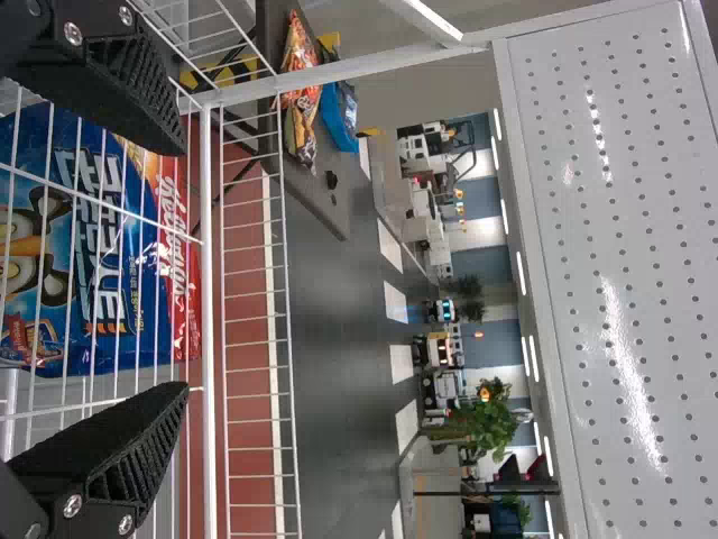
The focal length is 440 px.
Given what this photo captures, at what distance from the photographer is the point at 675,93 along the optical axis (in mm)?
405

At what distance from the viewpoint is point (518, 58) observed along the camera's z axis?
17.64 inches

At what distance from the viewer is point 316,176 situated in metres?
1.518

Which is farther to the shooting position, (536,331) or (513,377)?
(513,377)

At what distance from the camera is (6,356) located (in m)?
0.395

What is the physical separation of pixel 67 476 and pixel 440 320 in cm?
792.8

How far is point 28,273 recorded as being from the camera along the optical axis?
0.400 metres

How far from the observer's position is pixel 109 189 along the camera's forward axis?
423 millimetres

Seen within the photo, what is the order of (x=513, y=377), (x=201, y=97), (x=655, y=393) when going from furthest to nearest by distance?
1. (x=513, y=377)
2. (x=201, y=97)
3. (x=655, y=393)

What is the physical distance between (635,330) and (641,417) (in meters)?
0.072

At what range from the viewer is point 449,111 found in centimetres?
234.1

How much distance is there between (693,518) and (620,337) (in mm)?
148

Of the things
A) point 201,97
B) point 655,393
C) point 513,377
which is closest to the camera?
point 655,393

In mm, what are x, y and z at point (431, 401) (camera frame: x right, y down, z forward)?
(1117, 2240, 7340)

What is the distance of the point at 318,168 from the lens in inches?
60.14

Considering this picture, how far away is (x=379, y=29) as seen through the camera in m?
1.896

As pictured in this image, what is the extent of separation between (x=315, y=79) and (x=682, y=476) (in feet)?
1.703

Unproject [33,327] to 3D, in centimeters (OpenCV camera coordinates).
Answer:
(-29.9, 5.5, 39.5)

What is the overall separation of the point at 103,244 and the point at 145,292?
0.060 meters

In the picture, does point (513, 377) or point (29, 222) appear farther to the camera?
point (513, 377)

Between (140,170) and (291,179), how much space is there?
0.853m

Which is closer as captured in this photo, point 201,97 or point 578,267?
point 578,267

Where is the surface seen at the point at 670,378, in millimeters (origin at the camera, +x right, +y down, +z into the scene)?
(258, 95, 368)
